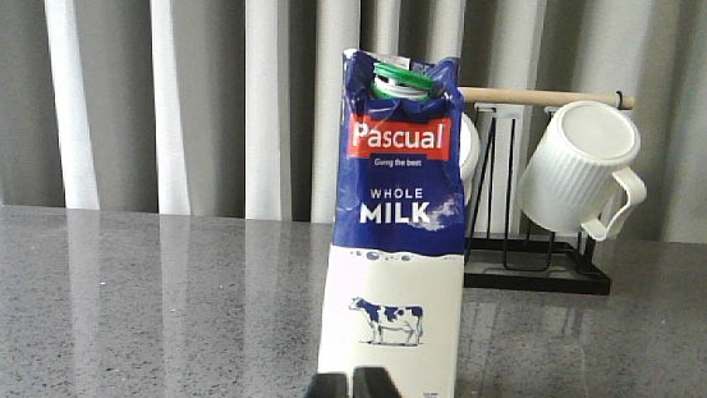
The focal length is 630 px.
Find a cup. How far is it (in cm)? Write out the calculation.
Position in the image: (586, 151)
Opposite edges: (560, 232), (620, 113)
Apparent size = √((620 - 560)² + (232 - 113)²) = 133 px
True size ≈ 11.4 cm
Distance = focal length · true size / apparent size = 630 · 11.4 / 133 = 54.0 cm
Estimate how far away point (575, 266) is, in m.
0.638
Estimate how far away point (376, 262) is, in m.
0.303
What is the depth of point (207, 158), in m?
0.760
